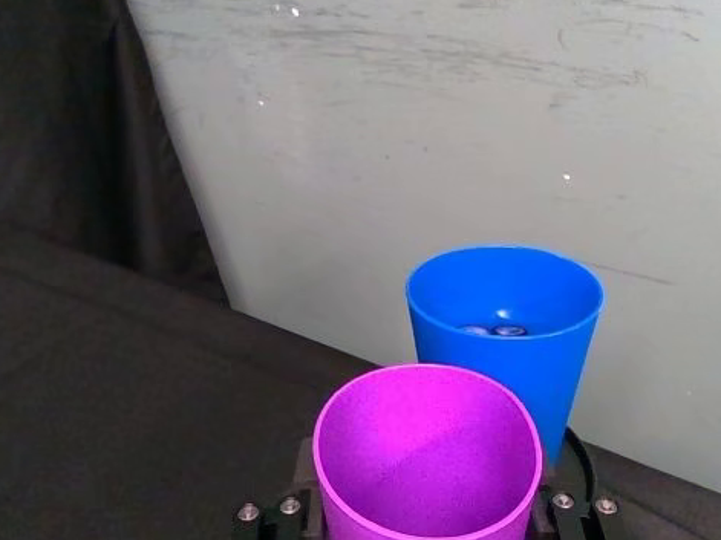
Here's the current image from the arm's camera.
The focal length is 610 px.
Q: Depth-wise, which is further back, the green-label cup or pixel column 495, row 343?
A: Green-label cup not visible
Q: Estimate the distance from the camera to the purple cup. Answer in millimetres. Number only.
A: 152
